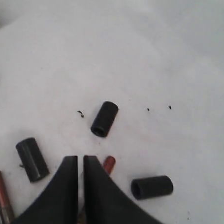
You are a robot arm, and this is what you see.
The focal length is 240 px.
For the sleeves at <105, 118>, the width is 1.7 centimeters.
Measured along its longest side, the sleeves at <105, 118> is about 3.8 centimeters.
